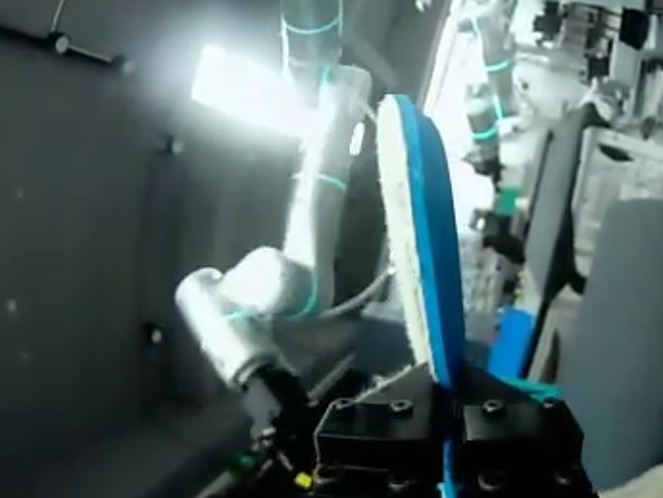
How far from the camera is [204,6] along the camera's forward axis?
2.269 m

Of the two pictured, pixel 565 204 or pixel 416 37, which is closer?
pixel 565 204

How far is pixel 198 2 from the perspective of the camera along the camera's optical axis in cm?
221.0

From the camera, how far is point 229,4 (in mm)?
2440

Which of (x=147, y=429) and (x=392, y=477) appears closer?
(x=392, y=477)

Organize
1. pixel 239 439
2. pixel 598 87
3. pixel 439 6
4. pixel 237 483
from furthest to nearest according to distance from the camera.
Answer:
pixel 439 6 > pixel 239 439 > pixel 237 483 > pixel 598 87

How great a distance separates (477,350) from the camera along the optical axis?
1.828 meters

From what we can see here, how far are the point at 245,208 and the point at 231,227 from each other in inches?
8.62

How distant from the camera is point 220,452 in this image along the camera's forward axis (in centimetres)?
319.5

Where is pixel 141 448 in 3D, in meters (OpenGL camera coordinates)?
(-1.613, -1.537, -2.691)

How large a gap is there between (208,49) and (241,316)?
59.84 inches

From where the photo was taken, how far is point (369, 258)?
5.393m

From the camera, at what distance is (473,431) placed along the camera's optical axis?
0.075 metres

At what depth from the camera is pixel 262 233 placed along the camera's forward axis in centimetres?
397.3

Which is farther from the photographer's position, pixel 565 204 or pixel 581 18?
pixel 581 18

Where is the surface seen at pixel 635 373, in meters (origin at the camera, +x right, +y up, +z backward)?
(0.321, -0.148, -0.340)

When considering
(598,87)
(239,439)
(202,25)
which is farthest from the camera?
(239,439)

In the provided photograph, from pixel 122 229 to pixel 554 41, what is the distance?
3900 millimetres

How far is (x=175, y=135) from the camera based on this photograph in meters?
2.571

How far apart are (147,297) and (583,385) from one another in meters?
2.870

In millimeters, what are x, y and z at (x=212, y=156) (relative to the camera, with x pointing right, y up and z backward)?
(-946, 676, -2994)

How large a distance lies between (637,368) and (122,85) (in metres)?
2.551

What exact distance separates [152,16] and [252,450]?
3589mm
